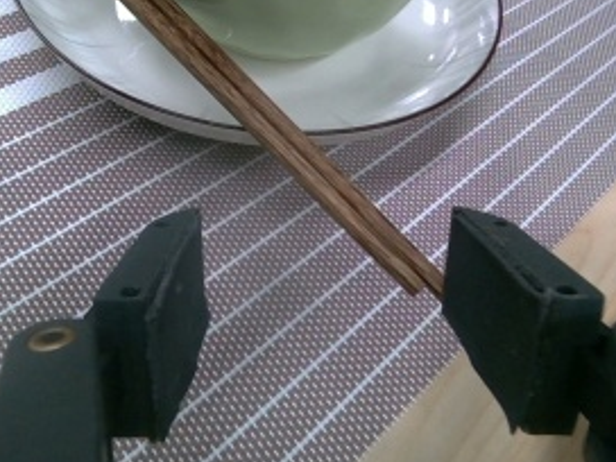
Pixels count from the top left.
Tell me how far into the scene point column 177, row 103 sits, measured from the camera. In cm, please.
It's about 15.7 cm away.

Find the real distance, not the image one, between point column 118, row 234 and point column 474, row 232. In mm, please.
I get 103 mm.

